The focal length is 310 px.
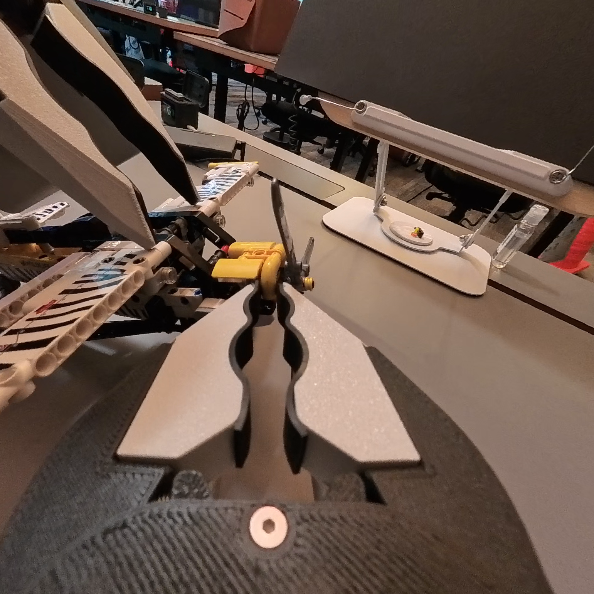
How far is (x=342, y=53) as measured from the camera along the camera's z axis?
365 mm

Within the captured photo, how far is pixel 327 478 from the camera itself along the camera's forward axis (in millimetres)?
72

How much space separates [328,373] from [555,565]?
207mm

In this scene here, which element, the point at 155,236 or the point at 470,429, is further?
the point at 470,429

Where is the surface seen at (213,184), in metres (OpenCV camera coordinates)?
(-0.061, -0.079, 0.220)

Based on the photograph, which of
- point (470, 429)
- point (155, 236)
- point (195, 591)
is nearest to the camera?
point (195, 591)

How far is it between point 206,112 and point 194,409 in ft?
9.316

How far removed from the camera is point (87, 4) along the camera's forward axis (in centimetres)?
225.7

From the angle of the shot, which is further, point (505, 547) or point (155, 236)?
point (155, 236)

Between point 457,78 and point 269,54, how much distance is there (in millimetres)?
2190

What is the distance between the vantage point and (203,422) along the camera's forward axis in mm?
68

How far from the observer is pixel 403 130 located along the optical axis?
0.334 m

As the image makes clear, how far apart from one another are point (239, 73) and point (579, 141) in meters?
2.073

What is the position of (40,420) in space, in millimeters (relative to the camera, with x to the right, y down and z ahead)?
(-144, 70, 157)

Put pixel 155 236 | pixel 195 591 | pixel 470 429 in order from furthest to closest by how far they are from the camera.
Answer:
1. pixel 470 429
2. pixel 155 236
3. pixel 195 591

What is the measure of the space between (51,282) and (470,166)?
0.357 metres

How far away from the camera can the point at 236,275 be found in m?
0.152

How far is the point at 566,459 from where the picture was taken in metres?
0.237

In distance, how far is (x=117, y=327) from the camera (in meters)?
0.165

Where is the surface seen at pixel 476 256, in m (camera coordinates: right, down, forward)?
(0.254, -0.055, 0.477)

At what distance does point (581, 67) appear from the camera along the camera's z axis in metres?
0.288

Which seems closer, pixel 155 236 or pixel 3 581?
pixel 3 581

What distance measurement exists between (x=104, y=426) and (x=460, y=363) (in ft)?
0.968
